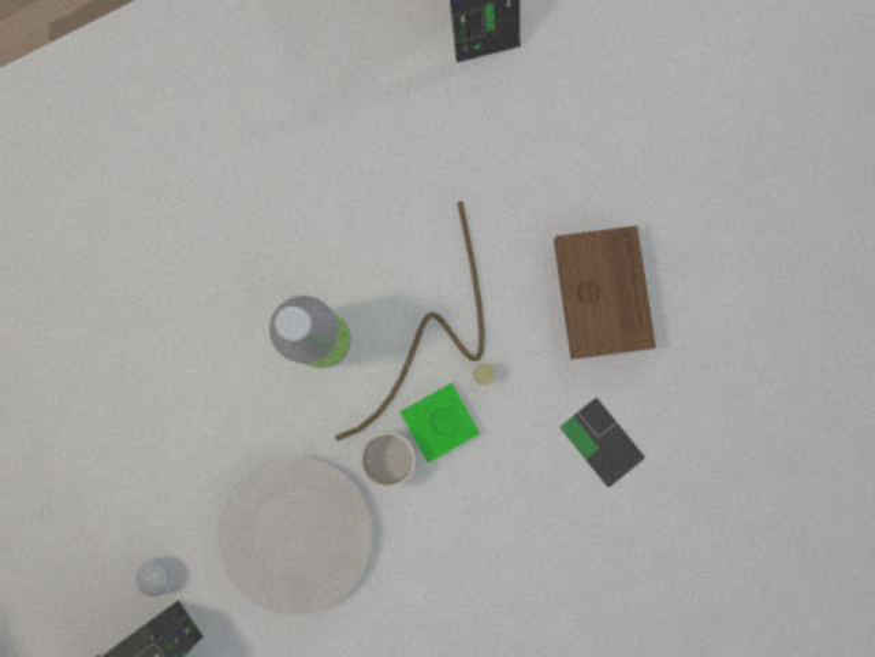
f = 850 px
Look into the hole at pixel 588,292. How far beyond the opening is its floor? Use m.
0.006
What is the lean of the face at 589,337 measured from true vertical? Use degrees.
90
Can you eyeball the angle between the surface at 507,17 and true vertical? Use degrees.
23
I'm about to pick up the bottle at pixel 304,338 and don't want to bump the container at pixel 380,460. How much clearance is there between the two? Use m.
0.088
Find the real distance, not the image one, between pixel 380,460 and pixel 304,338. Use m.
0.221
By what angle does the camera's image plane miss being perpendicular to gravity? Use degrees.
5
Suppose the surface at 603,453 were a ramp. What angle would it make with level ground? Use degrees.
0
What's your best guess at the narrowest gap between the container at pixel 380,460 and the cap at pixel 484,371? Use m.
0.097
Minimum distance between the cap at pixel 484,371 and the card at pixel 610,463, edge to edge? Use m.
0.091
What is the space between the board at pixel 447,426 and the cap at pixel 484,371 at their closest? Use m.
0.023
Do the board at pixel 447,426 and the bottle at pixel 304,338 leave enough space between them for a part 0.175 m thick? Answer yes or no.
No.
